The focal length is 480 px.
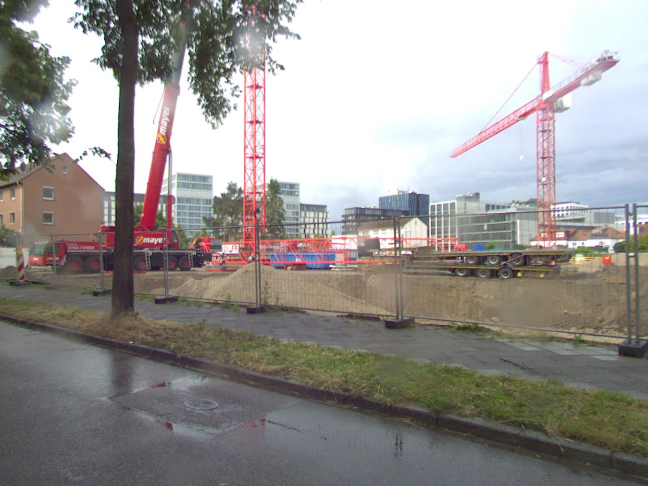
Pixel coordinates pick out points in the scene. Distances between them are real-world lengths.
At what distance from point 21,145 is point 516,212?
18.2 metres

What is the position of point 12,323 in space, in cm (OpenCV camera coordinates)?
(-671, 170, 963)

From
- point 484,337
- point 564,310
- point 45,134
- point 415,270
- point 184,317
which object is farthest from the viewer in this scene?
point 415,270

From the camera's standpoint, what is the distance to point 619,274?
115 feet

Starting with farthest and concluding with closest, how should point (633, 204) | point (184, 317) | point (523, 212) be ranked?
point (184, 317)
point (523, 212)
point (633, 204)

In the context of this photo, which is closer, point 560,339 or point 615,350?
point 615,350

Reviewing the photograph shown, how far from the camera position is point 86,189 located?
54556 millimetres

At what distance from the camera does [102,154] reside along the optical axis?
834cm

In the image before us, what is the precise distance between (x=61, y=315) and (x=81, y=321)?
112 centimetres

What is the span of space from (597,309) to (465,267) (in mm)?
8441

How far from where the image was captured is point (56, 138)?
18183mm

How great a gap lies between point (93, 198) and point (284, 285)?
126ft

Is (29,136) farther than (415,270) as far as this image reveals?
No

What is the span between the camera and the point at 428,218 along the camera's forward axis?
8.66 m

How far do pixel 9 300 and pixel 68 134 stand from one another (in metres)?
8.14

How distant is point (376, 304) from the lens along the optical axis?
3371 centimetres

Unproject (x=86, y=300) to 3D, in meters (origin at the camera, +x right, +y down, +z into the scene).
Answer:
(-7.21, 1.69, 13.86)

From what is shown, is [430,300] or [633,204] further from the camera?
[430,300]

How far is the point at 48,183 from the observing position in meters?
50.8

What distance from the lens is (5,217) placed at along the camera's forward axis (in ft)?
167

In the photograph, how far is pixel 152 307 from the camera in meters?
12.0

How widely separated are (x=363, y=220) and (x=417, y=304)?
24.4 metres

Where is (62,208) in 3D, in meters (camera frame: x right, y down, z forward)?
(-30.09, -3.81, 52.13)
